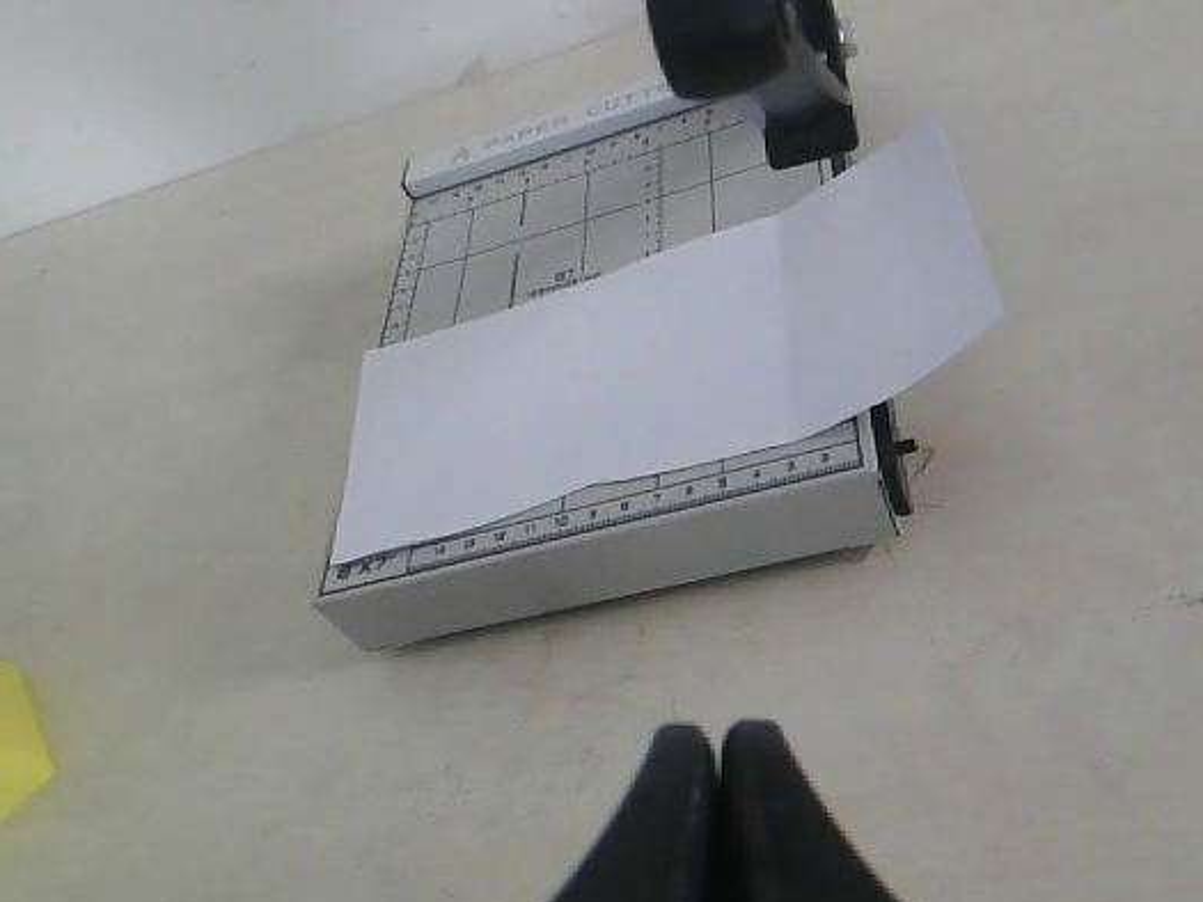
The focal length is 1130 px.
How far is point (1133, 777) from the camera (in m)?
0.27
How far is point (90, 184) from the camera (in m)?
0.67
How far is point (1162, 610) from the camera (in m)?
0.29
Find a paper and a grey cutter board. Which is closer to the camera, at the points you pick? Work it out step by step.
Paper: pixel (752, 337), depth ≈ 35.2 cm
Grey cutter board: pixel (516, 227), depth ≈ 43.7 cm
Comparison: 35.2 < 43.7
Closer to the camera: paper
